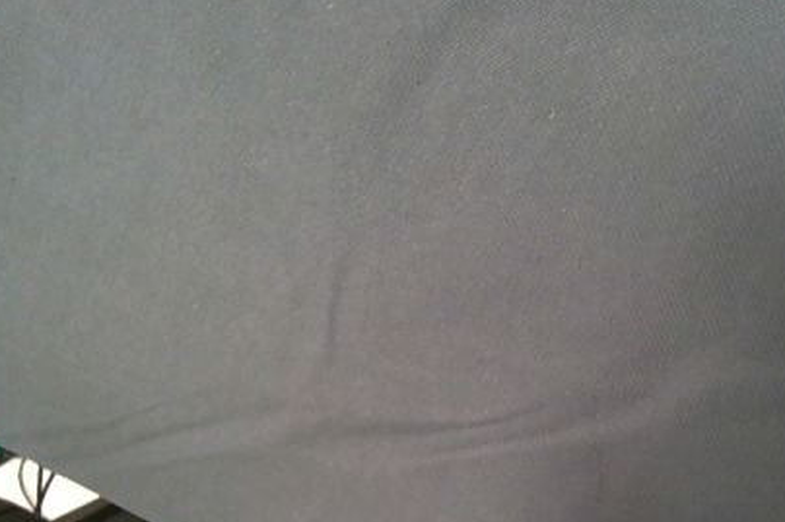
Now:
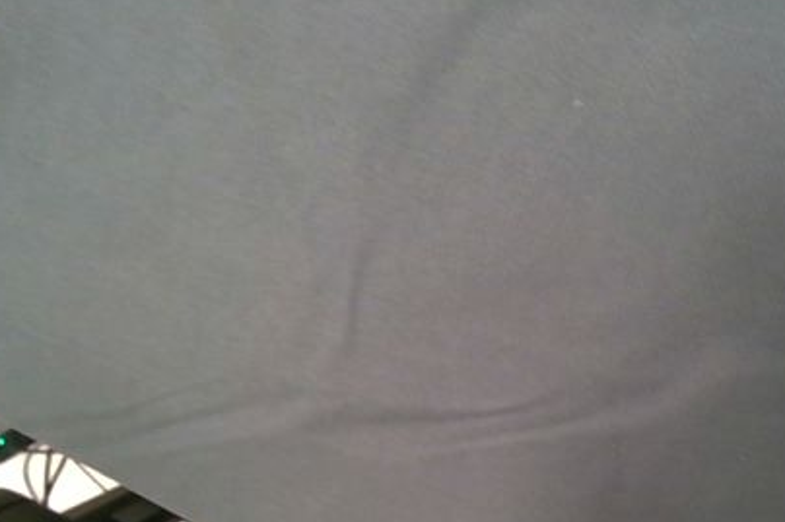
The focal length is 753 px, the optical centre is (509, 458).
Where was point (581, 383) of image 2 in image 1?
[562, 394]
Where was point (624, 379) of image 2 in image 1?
[605, 390]
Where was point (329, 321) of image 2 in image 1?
[308, 334]
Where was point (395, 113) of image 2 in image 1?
[370, 126]
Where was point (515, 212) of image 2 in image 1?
[493, 224]
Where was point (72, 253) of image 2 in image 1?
[50, 268]
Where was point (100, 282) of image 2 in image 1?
[78, 297]
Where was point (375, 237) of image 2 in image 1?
[353, 250]
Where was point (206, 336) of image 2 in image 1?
[186, 350]
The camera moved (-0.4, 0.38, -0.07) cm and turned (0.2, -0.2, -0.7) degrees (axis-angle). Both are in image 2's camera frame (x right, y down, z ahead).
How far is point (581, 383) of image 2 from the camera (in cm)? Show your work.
Match in image 1: (562, 394)
Lens distortion: small
Corrected for the turn = (562, 394) rotated by (-0.2, 0.2, 0.7) degrees = (565, 397)
Disparity in x = 565 - 581 = -16 px
Pixels from centre = 565 - 509 = 56 px
Depth = (focal length * move right - pixels from centre * move ahead) / disparity = (753 * (-0.4) - 56 * (-0.07)) / (-16) = (-301.2 - (-3.92)) / (-16) = -297.28 / (-16) = 18.6 cm
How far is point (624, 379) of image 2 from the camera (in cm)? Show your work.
Match in image 1: (605, 390)
Lens distortion: small
Corrected for the turn = (605, 390) rotated by (-0.2, 0.2, 0.7) degrees = (608, 394)
Disparity in x = 608 - 624 = -16 px
Pixels from centre = 608 - 509 = 99 px
Depth = (focal length * move right - pixels from centre * move ahead) / disparity = (753 * (-0.4) - 99 * (-0.07)) / (-16) = (-301.2 - (-6.93)) / (-16) = -294.27 / (-16) = 18.4 cm
